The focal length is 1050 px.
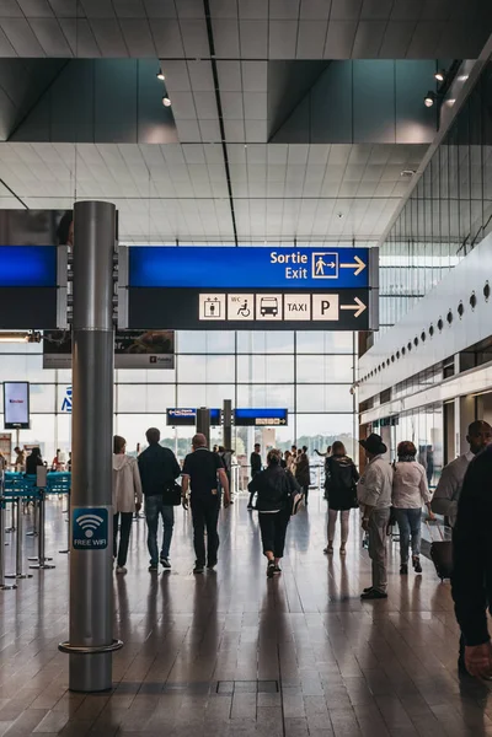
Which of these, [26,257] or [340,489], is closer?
[26,257]

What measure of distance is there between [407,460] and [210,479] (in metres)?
2.50

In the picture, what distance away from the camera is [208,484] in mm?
13273

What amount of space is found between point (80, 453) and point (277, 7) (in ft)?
30.2

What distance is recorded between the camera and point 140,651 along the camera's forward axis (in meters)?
7.97

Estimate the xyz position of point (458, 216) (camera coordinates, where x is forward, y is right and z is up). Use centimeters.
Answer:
(1856, 377, 270)

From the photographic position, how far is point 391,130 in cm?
2006

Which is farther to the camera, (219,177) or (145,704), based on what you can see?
(219,177)

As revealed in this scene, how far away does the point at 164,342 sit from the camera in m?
28.0

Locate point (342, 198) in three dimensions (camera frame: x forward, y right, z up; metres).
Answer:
(24.92, 2.30, 4.06)

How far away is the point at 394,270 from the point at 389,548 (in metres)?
14.5

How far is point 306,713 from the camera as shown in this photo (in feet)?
20.0

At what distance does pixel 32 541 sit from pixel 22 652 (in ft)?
34.3

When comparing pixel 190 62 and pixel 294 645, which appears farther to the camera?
pixel 190 62

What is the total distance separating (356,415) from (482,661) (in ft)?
135

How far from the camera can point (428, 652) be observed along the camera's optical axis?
26.1 feet

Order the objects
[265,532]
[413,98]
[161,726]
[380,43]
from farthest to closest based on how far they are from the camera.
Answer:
[413,98] > [380,43] > [265,532] > [161,726]

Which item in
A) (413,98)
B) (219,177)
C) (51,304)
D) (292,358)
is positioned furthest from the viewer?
(292,358)

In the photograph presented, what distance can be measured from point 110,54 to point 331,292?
946 cm

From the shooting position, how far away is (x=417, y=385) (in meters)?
25.1

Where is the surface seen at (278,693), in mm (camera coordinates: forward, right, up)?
(6617, 206, -2060)

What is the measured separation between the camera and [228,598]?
10.9m

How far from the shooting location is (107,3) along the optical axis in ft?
46.5
